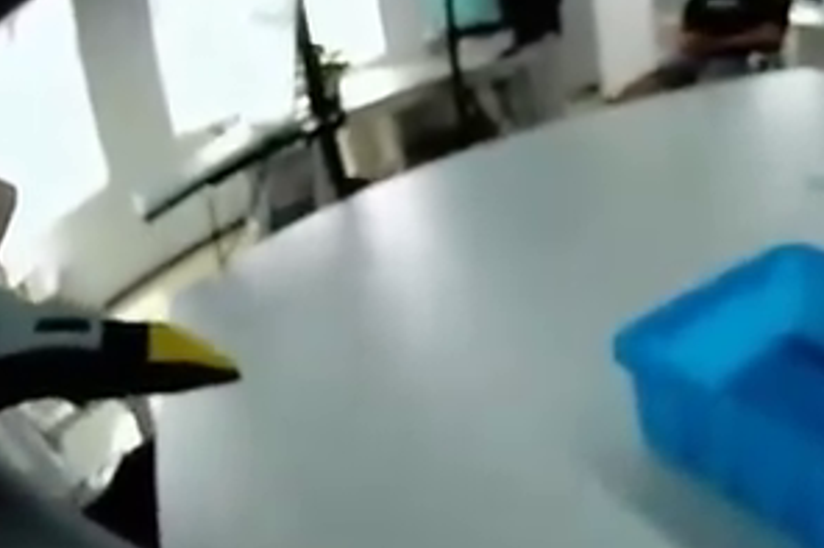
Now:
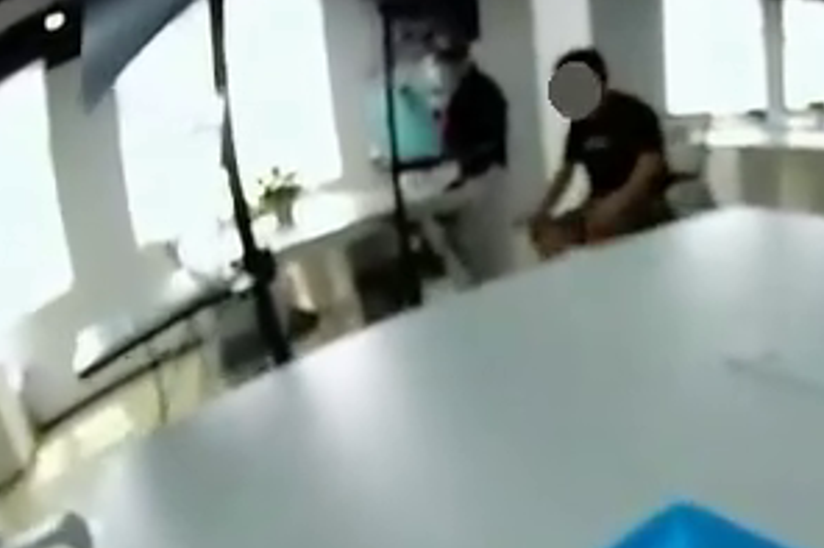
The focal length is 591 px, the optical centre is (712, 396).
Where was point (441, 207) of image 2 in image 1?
[496, 73]
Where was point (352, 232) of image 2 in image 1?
[405, 98]
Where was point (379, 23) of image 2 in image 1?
out of view
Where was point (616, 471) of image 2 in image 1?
[708, 252]
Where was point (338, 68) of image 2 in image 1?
out of view
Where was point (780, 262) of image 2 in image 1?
out of view
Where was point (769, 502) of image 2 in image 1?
out of view
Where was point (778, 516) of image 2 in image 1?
out of view
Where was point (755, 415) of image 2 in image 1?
out of view
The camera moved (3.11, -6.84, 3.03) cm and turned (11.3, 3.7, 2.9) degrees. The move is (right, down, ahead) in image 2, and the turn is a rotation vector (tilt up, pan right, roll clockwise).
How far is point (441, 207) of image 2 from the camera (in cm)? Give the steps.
In image 1: (496, 73)
Lens distortion: too large to triangulate
Estimated depth ≈ 196.3 cm
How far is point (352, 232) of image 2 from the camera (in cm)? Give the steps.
In image 1: (405, 98)
Lens distortion: too large to triangulate
Estimated depth ≈ 173.9 cm
